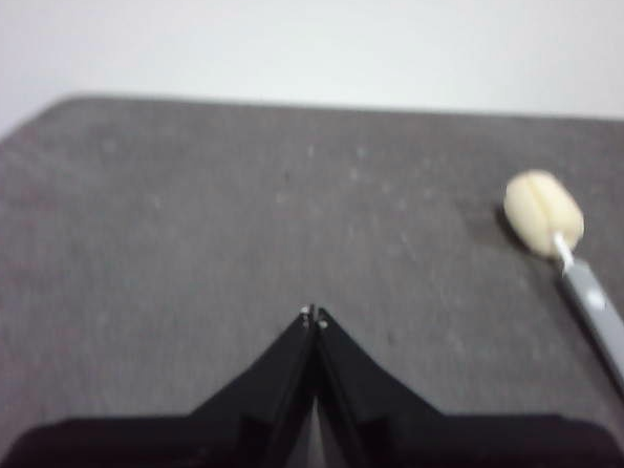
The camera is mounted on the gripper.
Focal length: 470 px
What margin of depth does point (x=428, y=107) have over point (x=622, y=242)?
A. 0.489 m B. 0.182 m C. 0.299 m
C
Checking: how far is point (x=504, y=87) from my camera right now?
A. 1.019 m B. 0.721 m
B
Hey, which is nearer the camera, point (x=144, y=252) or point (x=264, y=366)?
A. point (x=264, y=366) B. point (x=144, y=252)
A
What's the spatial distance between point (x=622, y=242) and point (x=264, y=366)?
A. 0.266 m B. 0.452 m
B
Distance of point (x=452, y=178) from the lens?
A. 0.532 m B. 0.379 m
A
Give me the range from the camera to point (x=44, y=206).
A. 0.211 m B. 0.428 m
B
